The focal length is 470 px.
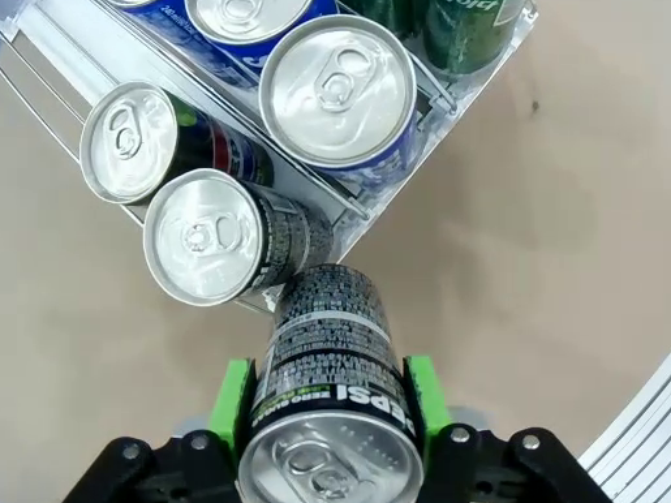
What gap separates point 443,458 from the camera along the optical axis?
98mm

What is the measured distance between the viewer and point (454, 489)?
0.289 ft

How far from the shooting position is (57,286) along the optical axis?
33.3 cm

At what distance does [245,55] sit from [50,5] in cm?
29.7

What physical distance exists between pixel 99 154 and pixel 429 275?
19.9 cm

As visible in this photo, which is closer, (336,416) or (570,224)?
(336,416)

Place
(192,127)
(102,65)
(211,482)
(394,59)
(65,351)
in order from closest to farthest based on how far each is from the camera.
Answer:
(211,482)
(394,59)
(192,127)
(102,65)
(65,351)

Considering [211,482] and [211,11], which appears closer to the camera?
[211,482]

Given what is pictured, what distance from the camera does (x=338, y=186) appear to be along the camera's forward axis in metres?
0.284

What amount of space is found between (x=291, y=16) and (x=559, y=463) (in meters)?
0.155

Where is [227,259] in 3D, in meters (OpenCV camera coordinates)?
(-0.041, 0.003, 0.173)

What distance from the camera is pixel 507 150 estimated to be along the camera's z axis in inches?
10.76

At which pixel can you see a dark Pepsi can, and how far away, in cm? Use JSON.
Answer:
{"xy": [327, 418], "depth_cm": 10.6}

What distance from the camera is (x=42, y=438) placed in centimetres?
35.1

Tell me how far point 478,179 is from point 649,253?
0.129 m

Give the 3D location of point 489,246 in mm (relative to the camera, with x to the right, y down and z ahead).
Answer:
(95, -2, 279)

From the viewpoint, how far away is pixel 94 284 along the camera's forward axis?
0.327 m

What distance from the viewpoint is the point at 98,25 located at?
0.305 m
